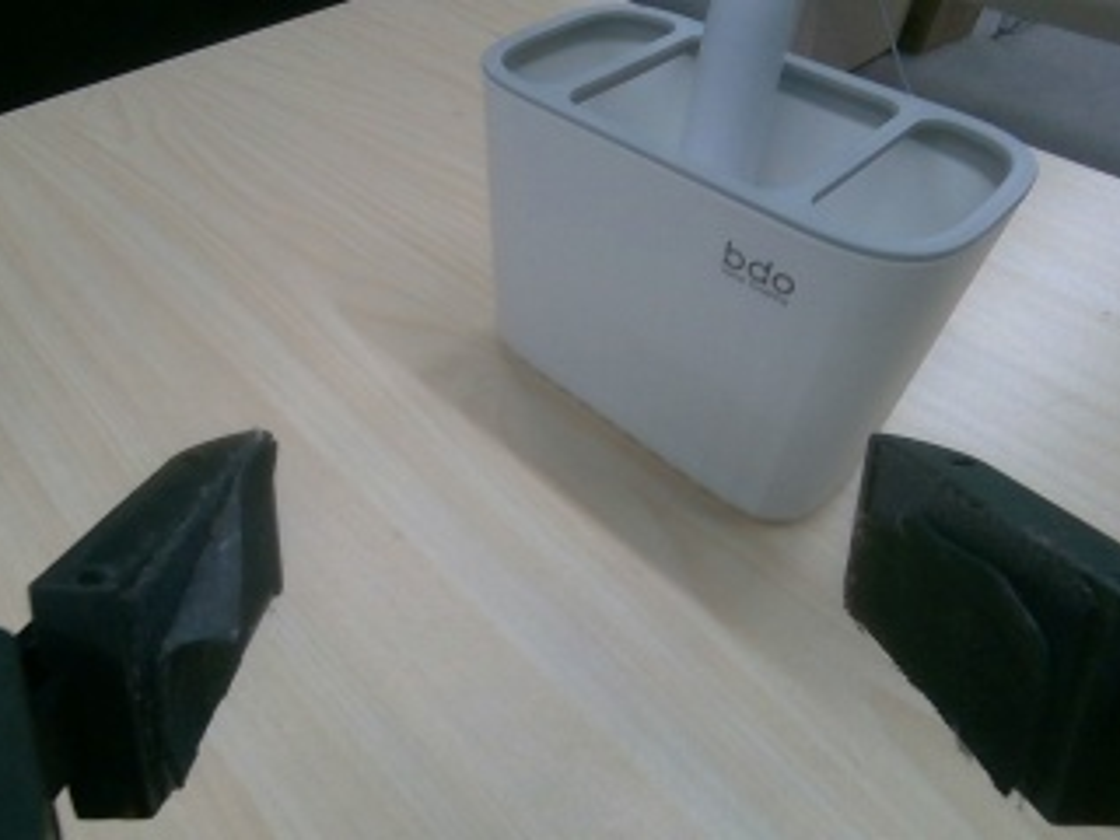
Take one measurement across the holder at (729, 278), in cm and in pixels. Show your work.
Actual span ≈ 14.5 cm
Edge pixels: (484, 74), (921, 352)
Span in pixels = √((921 − 484)² + (352 − 74)²) = 518 px
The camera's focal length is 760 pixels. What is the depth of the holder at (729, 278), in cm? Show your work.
Depth = focal length × actual span / span in pixels = 760 × 14.5 / 518 = 21.3 cm
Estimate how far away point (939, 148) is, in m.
0.210
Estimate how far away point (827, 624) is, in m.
0.231
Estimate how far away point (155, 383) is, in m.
0.302
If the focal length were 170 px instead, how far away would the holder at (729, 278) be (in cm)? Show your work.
Depth = focal length × actual span / span in pixels = 170 × 14.5 / 518 = 4.8 cm
